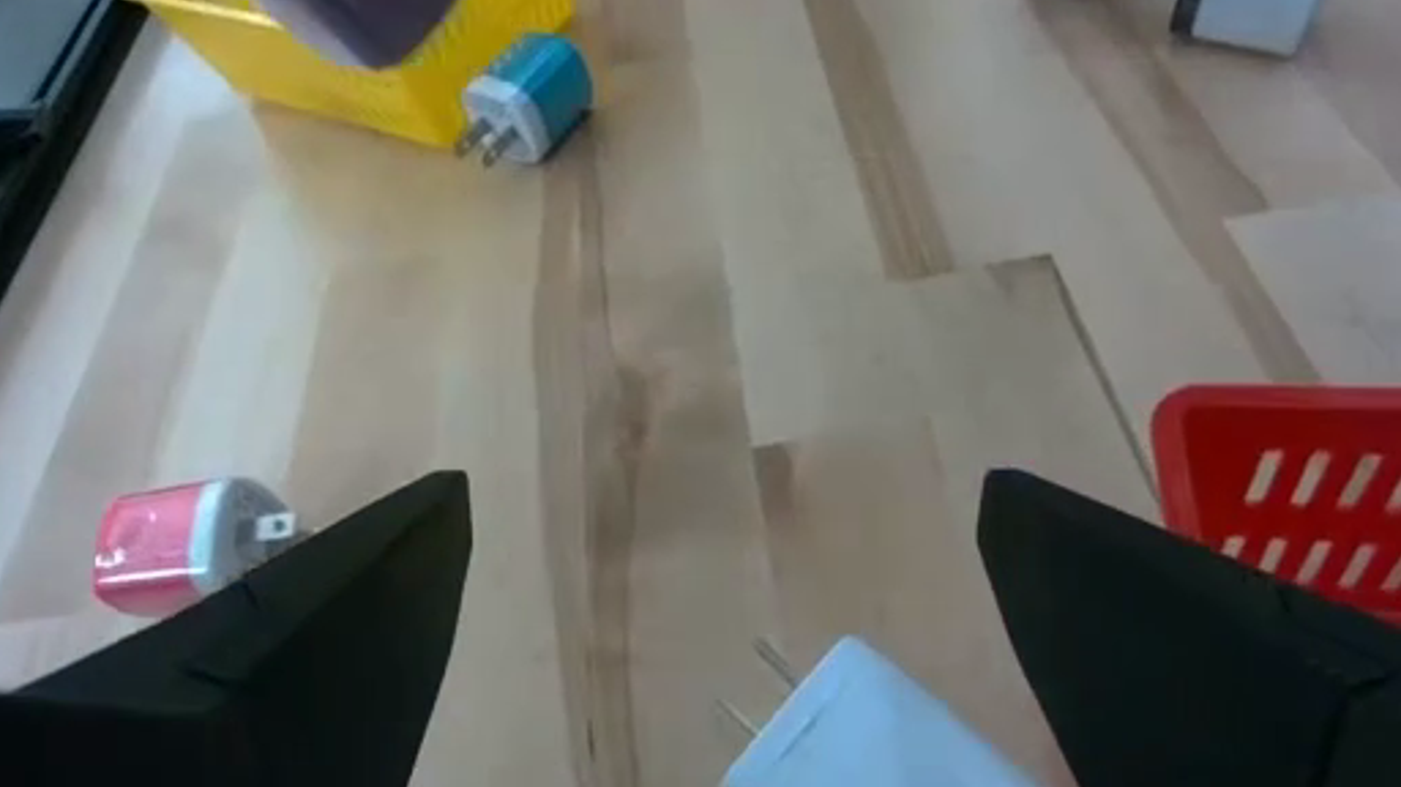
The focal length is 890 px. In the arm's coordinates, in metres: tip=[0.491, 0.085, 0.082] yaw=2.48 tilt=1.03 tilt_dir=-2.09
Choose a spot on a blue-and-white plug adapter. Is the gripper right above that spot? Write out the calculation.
Blue-and-white plug adapter: pixel (528, 97)
Going straight down, the gripper lands at: (792, 671)
Gap right in the picture ≈ -0.066 m
Gap up in the picture ≈ 0.188 m
Picture right, in the arm's axes = (cos(yaw), sin(yaw)) = (cos(2.48), sin(2.48)) = (-0.789, 0.614)
Picture up, in the arm's axes = (-sin(yaw), cos(yaw)) = (-0.614, -0.789)
Move = gap right × picture right + gap up × picture up = -0.066 × (-0.789, 0.614) + 0.188 × (-0.614, -0.789) = (-0.063, -0.189) m
Target = tip + move = (0.491, 0.085) + (-0.063, -0.189) = (0.428, -0.104) m
Distance to move = √((-0.063)² + (-0.189)²) = 0.199 m
Lined up (within 0.02 m)? 0.199 ≥ 0.02, so no
